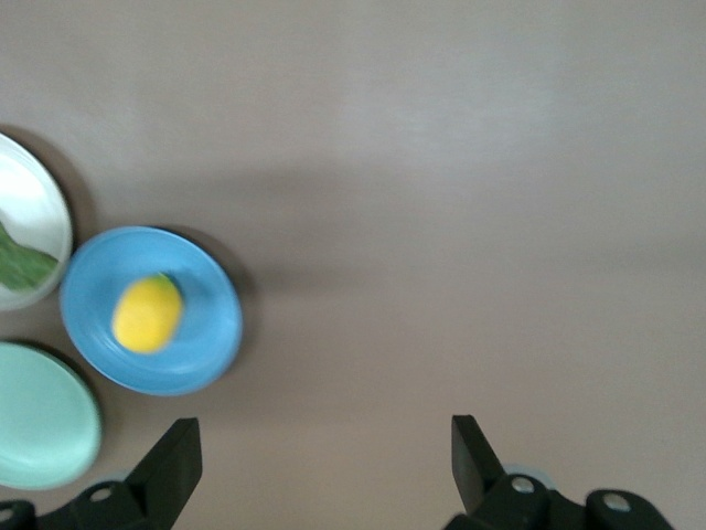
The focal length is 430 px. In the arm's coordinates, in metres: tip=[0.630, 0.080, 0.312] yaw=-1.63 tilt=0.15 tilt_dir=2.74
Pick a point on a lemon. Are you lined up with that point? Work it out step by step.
Lemon: at (150, 306)
Where the gripper would land: (357, 246)
Error right in the picture ~ -0.211 m
Error up in the picture ~ -0.050 m
Picture right, in the arm's axes = (cos(yaw), sin(yaw)) = (cos(-1.63), sin(-1.63)) = (-0.059, -0.998)
Picture up, in the arm's axes = (-sin(yaw), cos(yaw)) = (0.998, -0.059)
Move = error right * picture right + error up * picture up = -0.211 * (-0.059, -0.998) + (-0.050) * (0.998, -0.059) = (-0.037, 0.214) m
Target = tip + move = (0.630, 0.080) + (-0.037, 0.214) = (0.593, 0.294) m
Distance to move = sqrt((-0.037)**2 + 0.214**2) = 0.217 m
Lined up (within 0.02 m)? 0.217 >= 0.02, so no
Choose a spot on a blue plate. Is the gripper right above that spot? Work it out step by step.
Blue plate: at (126, 254)
Where the gripper would land: (357, 246)
Error right in the picture ~ -0.263 m
Error up in the picture ~ -0.008 m
Picture right, in the arm's axes = (cos(yaw), sin(yaw)) = (cos(-1.63), sin(-1.63)) = (-0.059, -0.998)
Picture up, in the arm's axes = (-sin(yaw), cos(yaw)) = (0.998, -0.059)
Move = error right * picture right + error up * picture up = -0.263 * (-0.059, -0.998) + (-0.008) * (0.998, -0.059) = (0.008, 0.263) m
Target = tip + move = (0.630, 0.080) + (0.008, 0.263) = (0.638, 0.343) m
Distance to move = sqrt(0.008**2 + 0.263**2) = 0.263 m
Lined up (within 0.02 m)? 0.263 >= 0.02, so no
